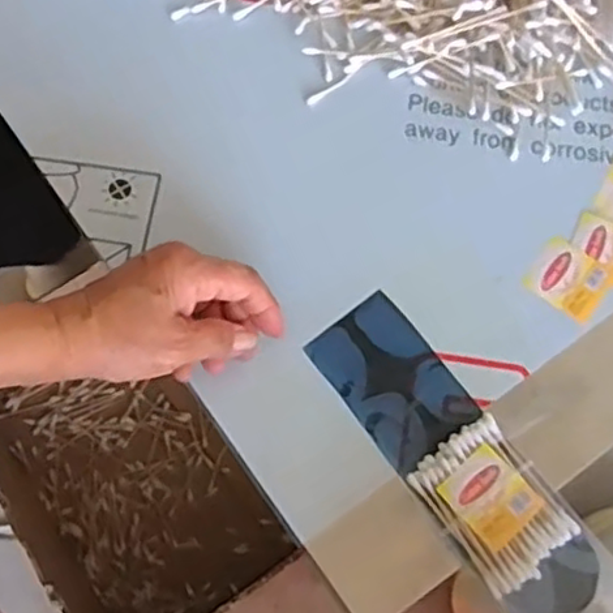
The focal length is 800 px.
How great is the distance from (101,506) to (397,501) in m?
0.504

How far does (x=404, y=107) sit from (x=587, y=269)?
0.491 feet

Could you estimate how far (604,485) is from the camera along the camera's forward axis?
0.904 m

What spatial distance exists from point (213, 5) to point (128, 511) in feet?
1.790

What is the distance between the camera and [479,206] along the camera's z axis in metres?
0.500

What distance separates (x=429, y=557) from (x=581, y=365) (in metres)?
0.140

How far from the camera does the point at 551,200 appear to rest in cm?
50.1

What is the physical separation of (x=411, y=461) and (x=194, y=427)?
18.73 inches

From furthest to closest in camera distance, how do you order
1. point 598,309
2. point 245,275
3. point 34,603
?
point 34,603
point 598,309
point 245,275

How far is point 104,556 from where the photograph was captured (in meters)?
0.833

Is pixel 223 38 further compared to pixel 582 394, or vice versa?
pixel 223 38

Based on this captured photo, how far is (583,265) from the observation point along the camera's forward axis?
48.8 centimetres

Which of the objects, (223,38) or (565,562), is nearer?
(565,562)

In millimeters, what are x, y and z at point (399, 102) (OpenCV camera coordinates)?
(59, -130, 515)

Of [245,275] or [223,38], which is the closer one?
[245,275]

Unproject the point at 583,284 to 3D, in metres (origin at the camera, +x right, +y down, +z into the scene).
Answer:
(0.163, -0.013, 0.485)

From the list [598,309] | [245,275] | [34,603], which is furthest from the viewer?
[34,603]

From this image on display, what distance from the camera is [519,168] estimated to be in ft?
1.663

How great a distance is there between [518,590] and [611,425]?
10.7 cm

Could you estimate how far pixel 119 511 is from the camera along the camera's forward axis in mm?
851

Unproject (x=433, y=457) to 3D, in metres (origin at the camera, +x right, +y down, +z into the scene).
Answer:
(0.069, 0.082, 0.447)

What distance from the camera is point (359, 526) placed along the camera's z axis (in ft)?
1.434

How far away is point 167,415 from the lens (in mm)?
890
